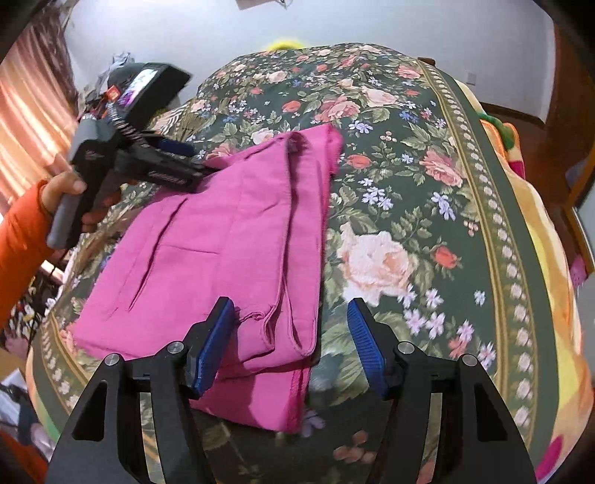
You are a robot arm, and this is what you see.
I'd like the distance from the camera to pixel (218, 389). (Unit: inches) Roughly is fine. Say it as you would aloud. Answer: Four inches
I'd like to know the distance between pixel (319, 258) and the flowered bed seen at (427, 208). (Unit: inches) Roughly is fine. Say it as you would aloud. Answer: Four inches
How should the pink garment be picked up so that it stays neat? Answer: Grip it gently through all its folded layers and lift it slowly while keeping it level.
Who's farther from the camera here, pixel (137, 396) or pixel (309, 239)? Answer: Pixel (309, 239)
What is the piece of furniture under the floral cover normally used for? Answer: It is a bed, normally used for sleeping or resting.
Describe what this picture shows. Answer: A folded pink garment lies on a dark green floral cover, with two blue-tipped gripper jaws in the foreground and a person in an orange sleeve holding another gripper device at the left.
